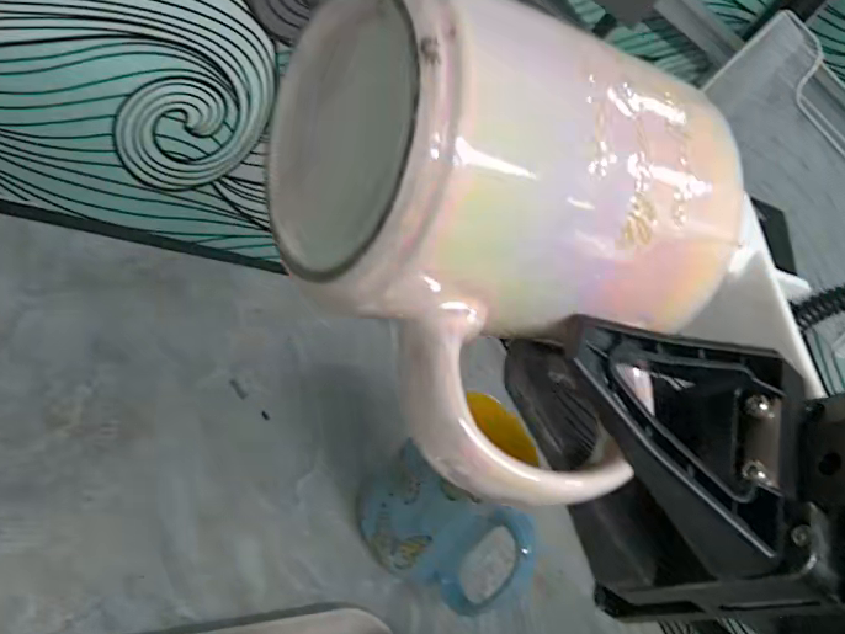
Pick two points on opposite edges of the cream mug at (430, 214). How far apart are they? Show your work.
Physical span ≈ 13.0 cm
Edges: (271, 136), (670, 331)
Span in pixels = √((670 − 271)² + (331 − 136)²) = 444 px
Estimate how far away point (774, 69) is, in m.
0.797
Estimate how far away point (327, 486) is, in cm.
61.4
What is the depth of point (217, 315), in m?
0.662
